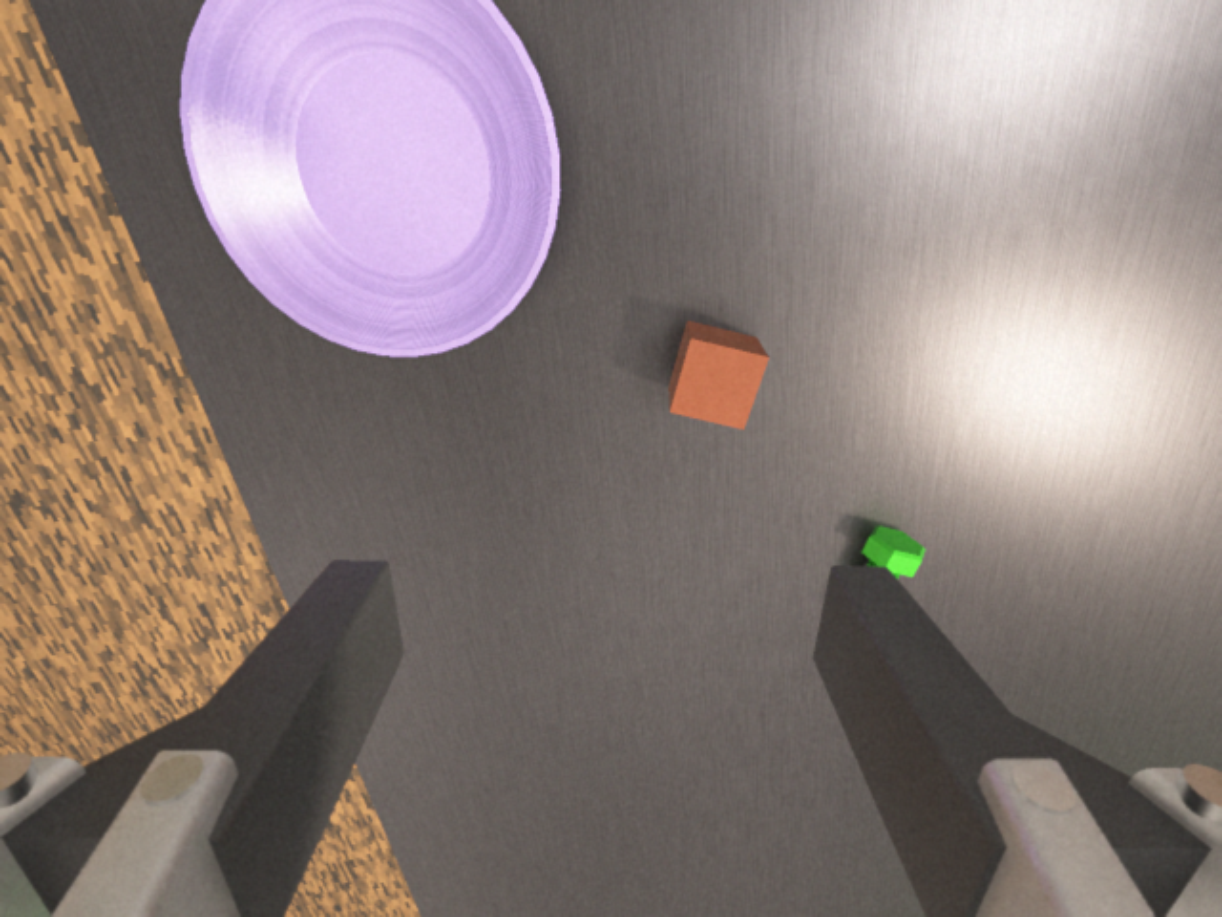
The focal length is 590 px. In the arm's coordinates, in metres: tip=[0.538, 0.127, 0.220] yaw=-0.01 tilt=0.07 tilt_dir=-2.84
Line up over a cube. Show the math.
Cube: pixel (716, 375)
Going straight down, the gripper lands at: (641, 321)
Error right in the image ≈ 0.032 m
Error up in the image ≈ -0.014 m
Image right, in the arm's axes = (cos(yaw), sin(yaw)) = (cos(-0.01), sin(-0.01)) = (1.000, -0.010)
Image up, in the arm's axes = (-sin(yaw), cos(yaw)) = (0.010, 1.000)
Move = error right · image right + error up · image up = 0.032 · (1.000, -0.010) + (-0.014) · (0.010, 1.000) = (0.032, -0.014) m
Target = tip + move = (0.538, 0.127) + (0.032, -0.014) = (0.570, 0.113) m
Length of the move = √(0.032² + (-0.014)²) = 0.035 m
Lined up before moving (within 0.02 m)? 0.035 ≥ 0.02, so no
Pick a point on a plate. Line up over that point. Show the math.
Plate: pixel (373, 163)
Going straight down, the gripper lands at: (641, 321)
Error right in the image ≈ -0.112 m
Error up in the image ≈ 0.064 m
Image right, in the arm's axes = (cos(yaw), sin(yaw)) = (cos(-0.01), sin(-0.01)) = (1.000, -0.010)
Image up, in the arm's axes = (-sin(yaw), cos(yaw)) = (0.010, 1.000)
Move = error right · image right + error up · image up = -0.112 · (1.000, -0.010) + 0.064 · (0.010, 1.000) = (-0.111, 0.065) m
Target = tip + move = (0.538, 0.127) + (-0.111, 0.065) = (0.427, 0.192) m
Length of the move = √((-0.111)² + 0.065²) = 0.129 m
Lined up before moving (within 0.02 m)? 0.129 ≥ 0.02, so no
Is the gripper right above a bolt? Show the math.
Bolt: pixel (894, 551)
Going straight down, the gripper lands at: (641, 321)
Error right in the image ≈ 0.125 m
Error up in the image ≈ -0.101 m
Image right, in the arm's axes = (cos(yaw), sin(yaw)) = (cos(-0.01), sin(-0.01)) = (1.000, -0.010)
Image up, in the arm's axes = (-sin(yaw), cos(yaw)) = (0.010, 1.000)
Move = error right · image right + error up · image up = 0.125 · (1.000, -0.010) + (-0.101) · (0.010, 1.000) = (0.124, -0.102) m
Target = tip + move = (0.538, 0.127) + (0.124, -0.102) = (0.662, 0.025) m
Length of the move = √(0.124² + (-0.102)²) = 0.161 m
Lined up (within 0.02 m)? 0.161 ≥ 0.02, so no
